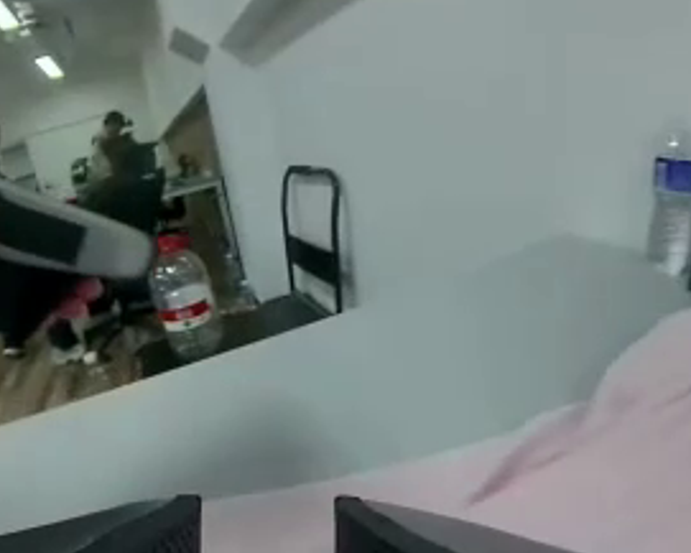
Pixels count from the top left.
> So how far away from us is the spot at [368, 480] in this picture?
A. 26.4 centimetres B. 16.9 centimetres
A.
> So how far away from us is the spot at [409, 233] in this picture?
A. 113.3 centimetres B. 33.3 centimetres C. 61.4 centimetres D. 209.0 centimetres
A.
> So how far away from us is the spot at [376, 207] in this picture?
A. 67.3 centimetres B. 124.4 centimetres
B.
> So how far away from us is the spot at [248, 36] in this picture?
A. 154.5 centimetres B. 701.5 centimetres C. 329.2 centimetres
A.
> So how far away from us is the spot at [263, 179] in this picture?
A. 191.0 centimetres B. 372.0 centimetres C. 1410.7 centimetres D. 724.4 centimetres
A.
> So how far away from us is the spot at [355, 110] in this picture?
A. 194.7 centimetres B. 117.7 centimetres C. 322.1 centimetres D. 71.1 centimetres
B.
